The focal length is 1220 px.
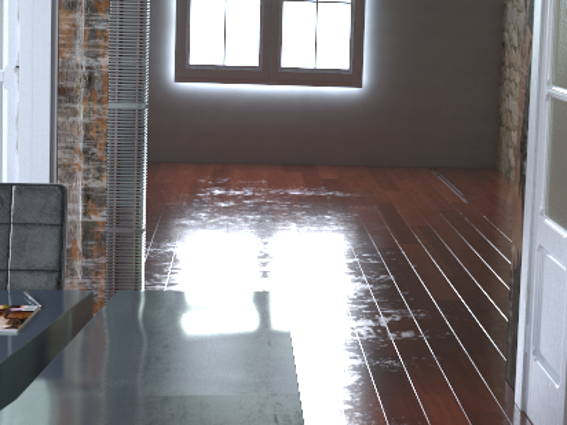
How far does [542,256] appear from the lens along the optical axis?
4152 millimetres

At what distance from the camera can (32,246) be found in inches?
133

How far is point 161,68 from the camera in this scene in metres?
10.4

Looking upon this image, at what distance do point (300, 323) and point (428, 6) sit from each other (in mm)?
5519

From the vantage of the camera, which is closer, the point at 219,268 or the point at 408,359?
the point at 408,359

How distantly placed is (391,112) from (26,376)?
7933 millimetres

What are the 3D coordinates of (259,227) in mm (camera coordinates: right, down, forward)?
(-144, 91, 7705)

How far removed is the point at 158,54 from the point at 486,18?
9.26 feet

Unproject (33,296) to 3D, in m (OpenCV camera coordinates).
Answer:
(-0.63, 0.21, 3.24)

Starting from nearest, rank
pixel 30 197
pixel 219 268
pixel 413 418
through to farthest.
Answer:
1. pixel 30 197
2. pixel 413 418
3. pixel 219 268

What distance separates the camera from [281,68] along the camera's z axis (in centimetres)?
1033

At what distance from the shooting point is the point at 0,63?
4233 millimetres

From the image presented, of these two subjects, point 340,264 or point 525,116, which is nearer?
point 525,116

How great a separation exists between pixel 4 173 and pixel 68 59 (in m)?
0.41

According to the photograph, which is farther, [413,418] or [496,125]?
[496,125]

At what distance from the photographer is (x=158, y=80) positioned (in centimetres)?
1043

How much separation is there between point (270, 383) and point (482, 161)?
8.33m

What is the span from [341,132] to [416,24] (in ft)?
3.75

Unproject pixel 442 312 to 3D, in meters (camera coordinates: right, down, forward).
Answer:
(0.74, 0.47, 5.71)

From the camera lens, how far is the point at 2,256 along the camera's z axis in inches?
133

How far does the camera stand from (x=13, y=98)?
154 inches

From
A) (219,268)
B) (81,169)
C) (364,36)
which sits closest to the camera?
(81,169)

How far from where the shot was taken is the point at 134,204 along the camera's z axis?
394cm
